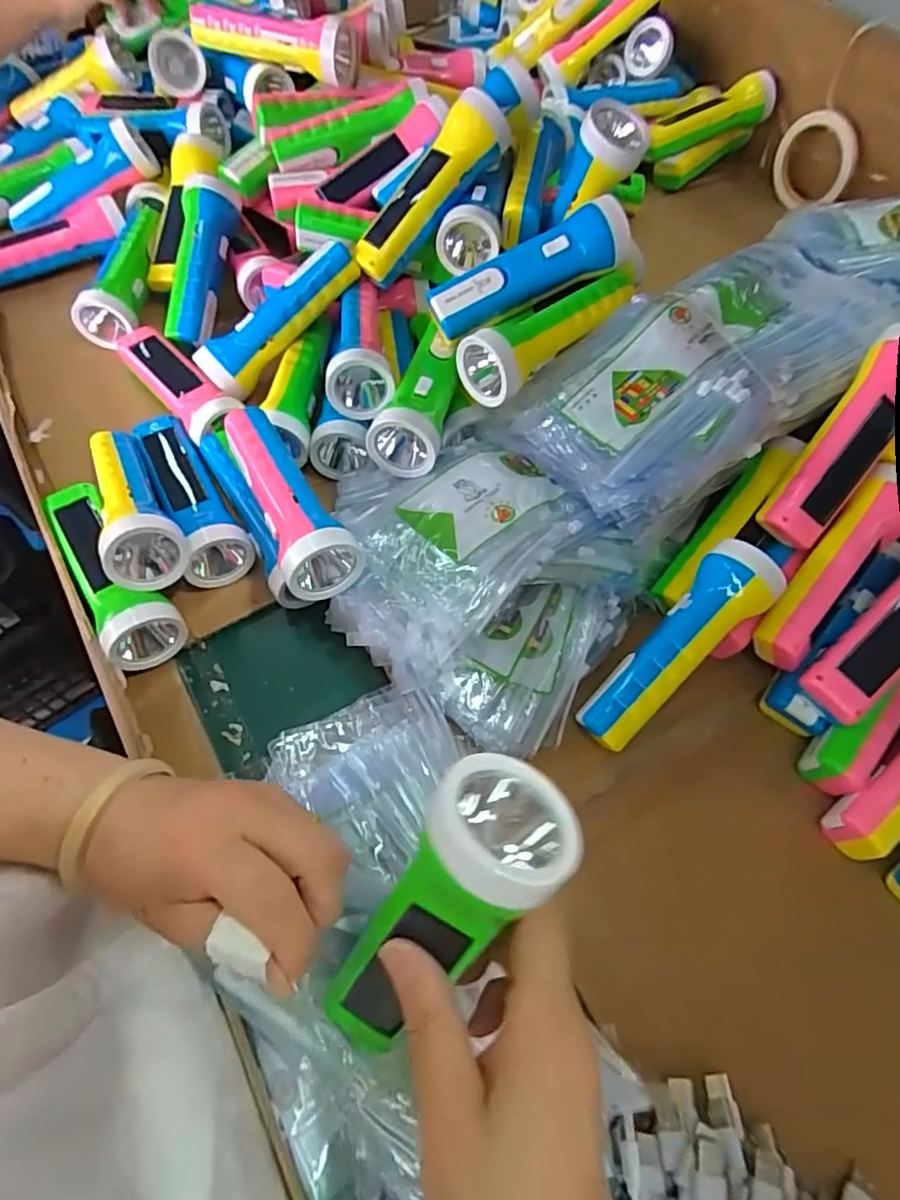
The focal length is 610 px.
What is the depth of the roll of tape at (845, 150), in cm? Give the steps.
Edges: (815, 110), (815, 205)
Real size ≈ 11.4 cm
Size in the image = 205 − 110 = 95 px
Distance from the camera = focal length × real size / size in the image = 610 × 11.4 / 95 = 73.2 cm
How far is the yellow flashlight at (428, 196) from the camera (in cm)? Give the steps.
Edges: (497, 104), (367, 277)
Real size ≈ 18.6 cm
Size in the image = √((497 − 367)² + (277 − 104)²) = 216 px
Distance from the camera = focal length × real size / size in the image = 610 × 18.6 / 216 = 52.5 cm
